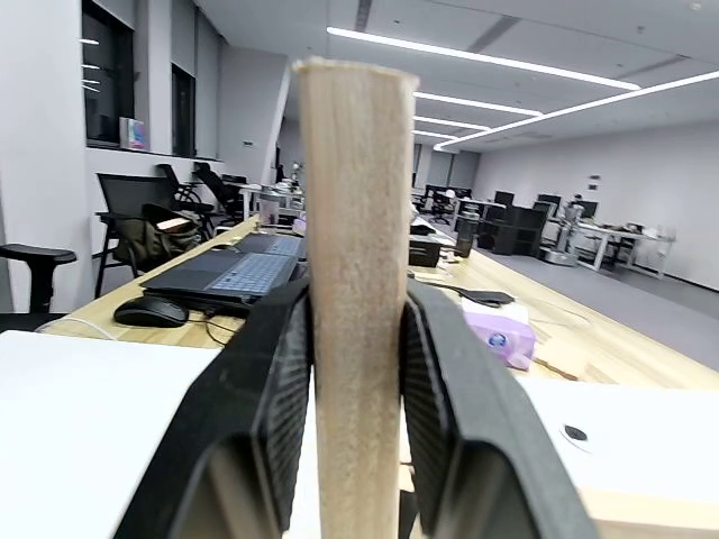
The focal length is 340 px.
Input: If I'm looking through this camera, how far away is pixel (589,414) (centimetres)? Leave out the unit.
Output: 47.7
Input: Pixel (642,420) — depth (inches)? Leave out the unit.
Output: 19.0
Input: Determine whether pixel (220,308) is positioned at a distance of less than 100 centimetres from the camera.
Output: Yes.
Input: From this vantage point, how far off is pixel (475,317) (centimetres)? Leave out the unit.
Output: 62.7
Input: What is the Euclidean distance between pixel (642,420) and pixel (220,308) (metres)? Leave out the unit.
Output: 0.687
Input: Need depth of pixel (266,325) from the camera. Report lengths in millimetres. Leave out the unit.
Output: 73
